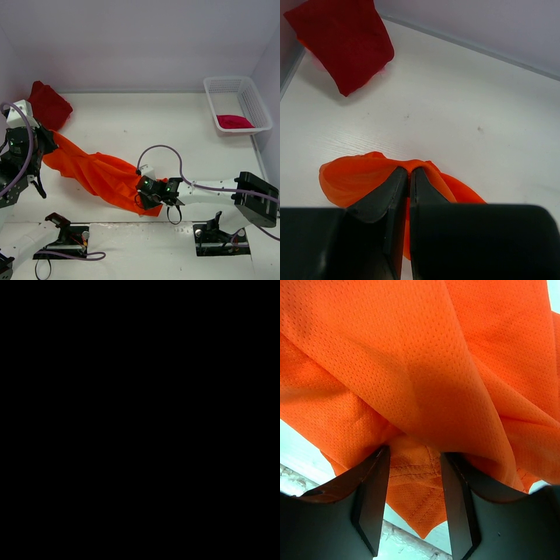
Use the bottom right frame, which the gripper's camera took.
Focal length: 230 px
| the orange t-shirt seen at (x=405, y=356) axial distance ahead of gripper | 0.5cm |
